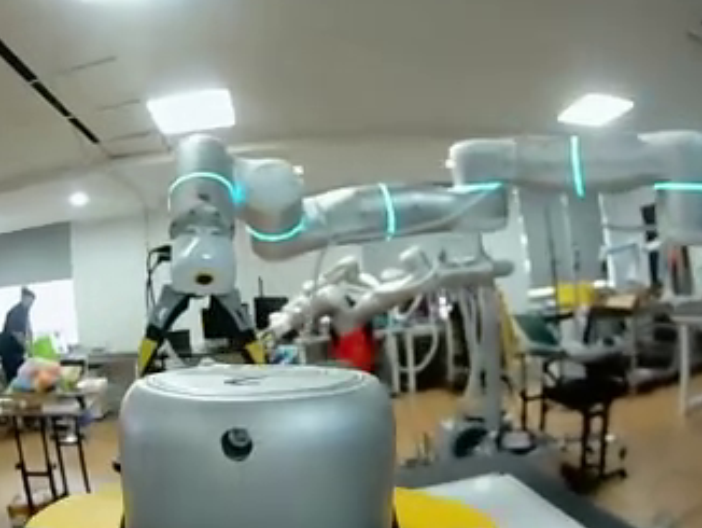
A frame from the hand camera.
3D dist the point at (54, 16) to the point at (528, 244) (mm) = 4990
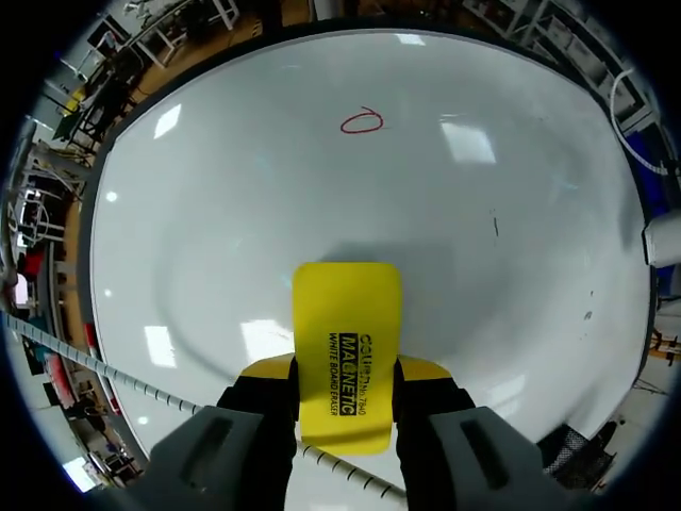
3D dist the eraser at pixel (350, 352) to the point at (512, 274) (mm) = 115
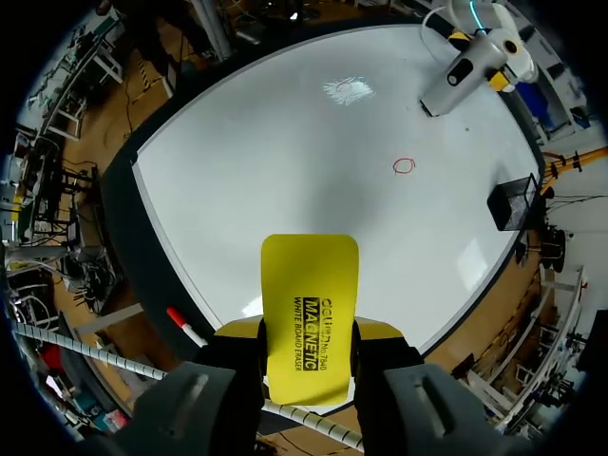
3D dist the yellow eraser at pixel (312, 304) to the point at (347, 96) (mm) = 306
